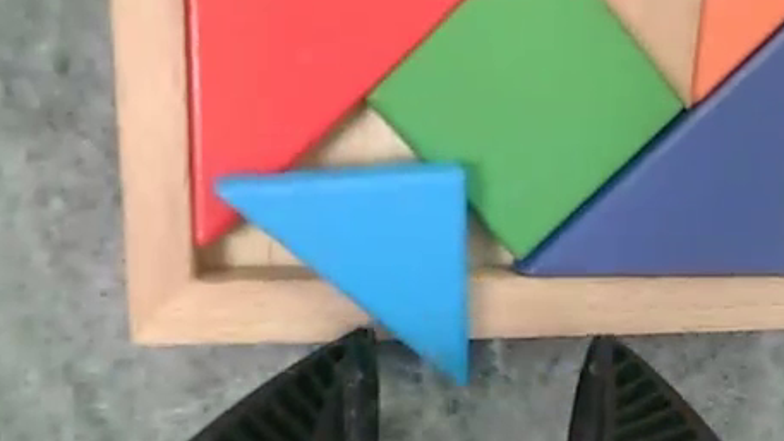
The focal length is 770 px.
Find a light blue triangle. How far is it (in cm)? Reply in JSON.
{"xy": [381, 230], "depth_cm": 11.3}
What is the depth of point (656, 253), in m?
0.129
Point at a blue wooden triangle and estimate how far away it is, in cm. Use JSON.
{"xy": [714, 201], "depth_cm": 12.9}
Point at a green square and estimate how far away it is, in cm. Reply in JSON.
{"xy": [534, 90], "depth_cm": 11.9}
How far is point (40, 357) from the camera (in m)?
0.123
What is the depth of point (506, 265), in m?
0.130
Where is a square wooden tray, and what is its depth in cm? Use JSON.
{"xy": [241, 290], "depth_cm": 12.0}
